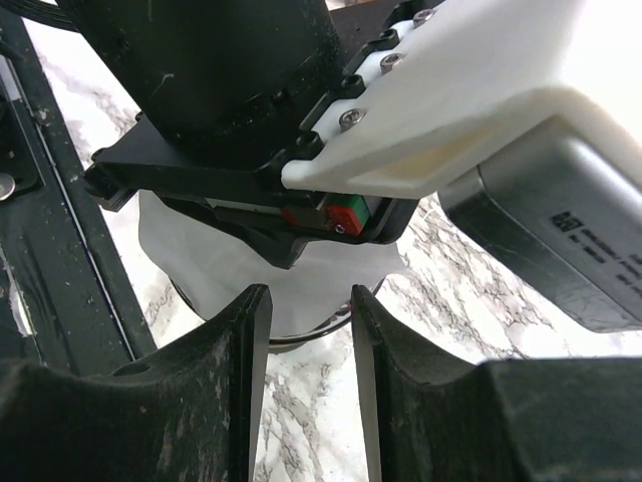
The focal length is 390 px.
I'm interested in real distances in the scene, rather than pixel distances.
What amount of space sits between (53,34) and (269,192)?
0.519m

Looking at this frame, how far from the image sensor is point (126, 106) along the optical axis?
42.3cm

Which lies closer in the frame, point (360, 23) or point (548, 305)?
point (360, 23)

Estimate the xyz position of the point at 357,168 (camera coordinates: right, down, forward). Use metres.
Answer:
(0.006, -0.013, 0.067)

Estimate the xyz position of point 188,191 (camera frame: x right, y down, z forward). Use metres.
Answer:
(-0.035, -0.014, 0.102)

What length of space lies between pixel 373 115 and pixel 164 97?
50mm

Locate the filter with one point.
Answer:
(192, 256)

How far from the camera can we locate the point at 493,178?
5.4 cm

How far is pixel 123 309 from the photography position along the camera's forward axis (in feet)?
1.160

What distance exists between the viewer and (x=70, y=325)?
1.120 feet

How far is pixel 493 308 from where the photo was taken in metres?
0.405

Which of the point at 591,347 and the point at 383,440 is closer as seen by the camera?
the point at 383,440

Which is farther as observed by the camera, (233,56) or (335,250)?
(335,250)

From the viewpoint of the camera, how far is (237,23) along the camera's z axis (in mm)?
78

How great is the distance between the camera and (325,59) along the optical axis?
3.61 inches

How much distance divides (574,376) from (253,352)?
0.092 m

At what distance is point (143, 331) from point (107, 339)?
0.099 ft

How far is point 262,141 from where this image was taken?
0.084 metres
